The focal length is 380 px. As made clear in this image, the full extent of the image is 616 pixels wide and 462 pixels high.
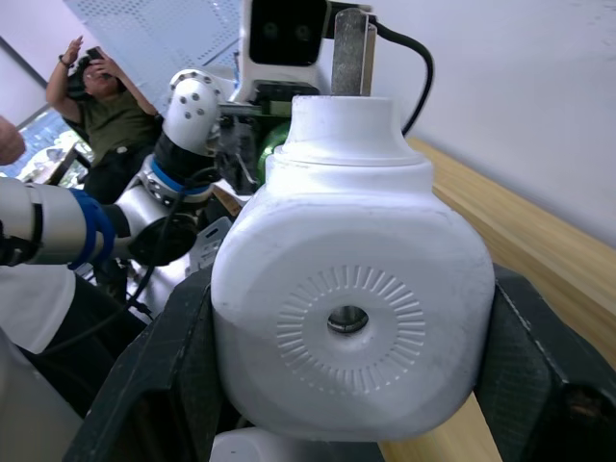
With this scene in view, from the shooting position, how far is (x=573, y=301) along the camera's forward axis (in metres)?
0.367

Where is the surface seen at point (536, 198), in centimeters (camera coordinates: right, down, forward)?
(32.5, -4.3, 52.2)

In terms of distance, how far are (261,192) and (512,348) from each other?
5.8cm

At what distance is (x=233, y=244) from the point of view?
0.072 m

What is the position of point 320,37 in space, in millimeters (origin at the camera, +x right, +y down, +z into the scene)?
(8, -103, 199)

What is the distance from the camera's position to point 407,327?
2.91 inches

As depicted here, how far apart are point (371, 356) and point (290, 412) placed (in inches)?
0.82

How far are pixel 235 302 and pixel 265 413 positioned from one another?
2.6 cm

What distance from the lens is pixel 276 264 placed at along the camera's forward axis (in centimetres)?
7.0

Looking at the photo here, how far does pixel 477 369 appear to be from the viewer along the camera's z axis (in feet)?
0.257

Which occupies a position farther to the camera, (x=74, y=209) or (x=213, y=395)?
(x=74, y=209)

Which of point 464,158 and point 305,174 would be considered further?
point 464,158

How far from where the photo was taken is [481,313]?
7.3 centimetres

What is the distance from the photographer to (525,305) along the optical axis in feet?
0.226

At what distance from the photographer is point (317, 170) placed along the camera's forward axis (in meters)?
0.074

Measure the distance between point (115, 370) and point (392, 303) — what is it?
5.0 cm

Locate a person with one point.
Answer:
[106,110]

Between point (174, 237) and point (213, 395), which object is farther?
point (174, 237)
